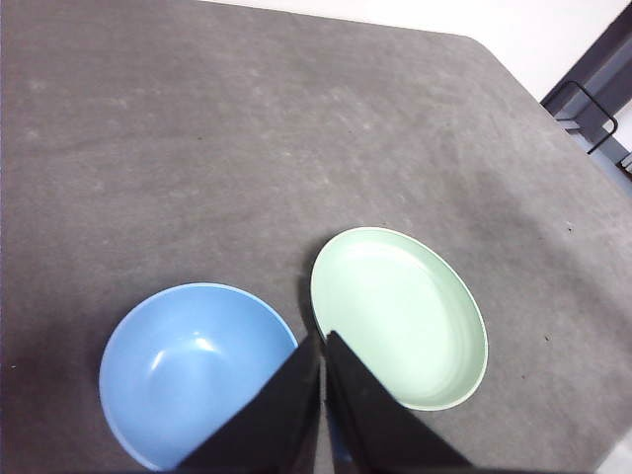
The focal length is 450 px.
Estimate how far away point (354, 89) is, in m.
0.72
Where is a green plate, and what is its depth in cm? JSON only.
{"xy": [396, 301], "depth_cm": 47.6}
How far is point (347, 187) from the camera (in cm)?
56.9
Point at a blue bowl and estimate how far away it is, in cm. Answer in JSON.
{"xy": [192, 355], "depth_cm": 35.4}
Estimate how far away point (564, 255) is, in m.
0.68
